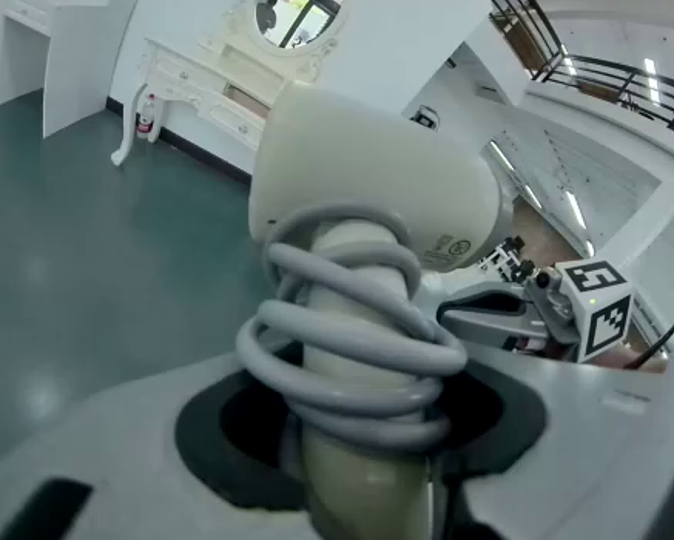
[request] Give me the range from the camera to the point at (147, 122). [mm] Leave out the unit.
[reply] 1153
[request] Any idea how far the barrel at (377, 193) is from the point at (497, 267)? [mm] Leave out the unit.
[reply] 7194
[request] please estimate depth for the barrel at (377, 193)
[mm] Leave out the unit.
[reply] 101
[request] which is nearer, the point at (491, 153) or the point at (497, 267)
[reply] point at (491, 153)
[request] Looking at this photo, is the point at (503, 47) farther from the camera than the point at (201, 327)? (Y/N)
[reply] Y
